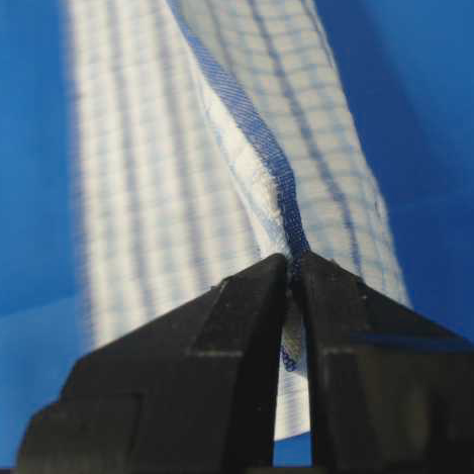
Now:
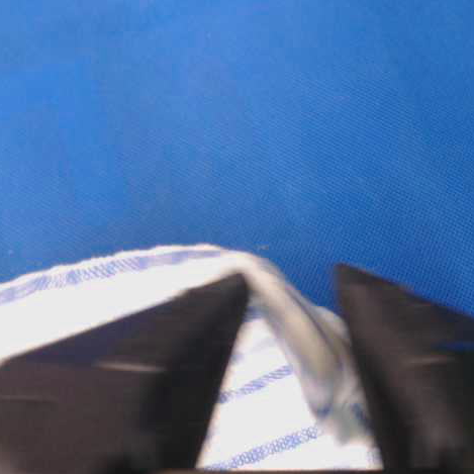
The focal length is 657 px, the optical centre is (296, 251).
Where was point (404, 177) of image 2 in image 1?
out of view
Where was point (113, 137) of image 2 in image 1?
out of view
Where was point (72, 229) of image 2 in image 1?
out of view
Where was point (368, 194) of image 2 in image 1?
out of view
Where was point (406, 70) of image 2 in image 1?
out of view
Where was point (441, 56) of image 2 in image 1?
out of view
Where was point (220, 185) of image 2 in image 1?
out of view
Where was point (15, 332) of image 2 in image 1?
out of view
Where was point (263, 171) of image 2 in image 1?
out of view
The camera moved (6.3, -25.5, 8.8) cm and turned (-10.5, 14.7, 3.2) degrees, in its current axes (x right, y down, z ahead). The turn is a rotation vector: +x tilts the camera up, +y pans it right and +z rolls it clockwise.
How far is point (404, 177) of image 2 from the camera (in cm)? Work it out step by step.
In image 1: out of view, so can't triangulate
Estimated depth ≈ 24.3 cm
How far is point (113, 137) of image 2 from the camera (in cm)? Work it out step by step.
In image 1: out of view, so can't triangulate
Estimated depth ≈ 24.7 cm
